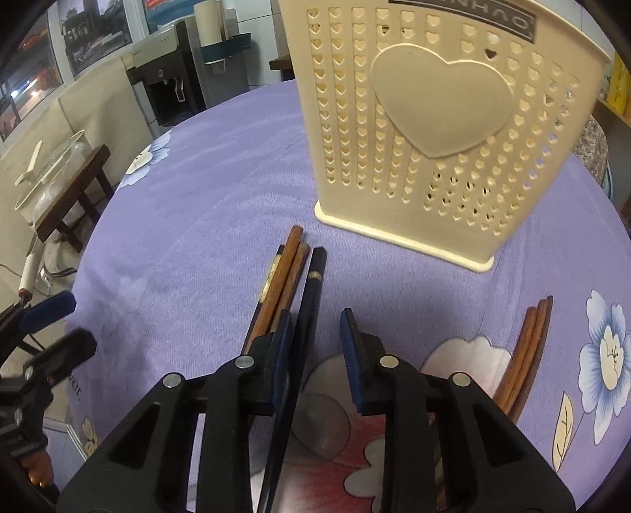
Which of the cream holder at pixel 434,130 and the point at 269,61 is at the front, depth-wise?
That's the cream holder at pixel 434,130.

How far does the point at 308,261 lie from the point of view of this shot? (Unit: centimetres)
It's 14.8cm away.

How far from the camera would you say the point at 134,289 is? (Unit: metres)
Approximately 0.144m.

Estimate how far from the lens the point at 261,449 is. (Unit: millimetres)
87mm from the camera.

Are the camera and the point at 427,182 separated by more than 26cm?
No.

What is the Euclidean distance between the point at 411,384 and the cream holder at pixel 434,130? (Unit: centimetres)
approx 9.3cm

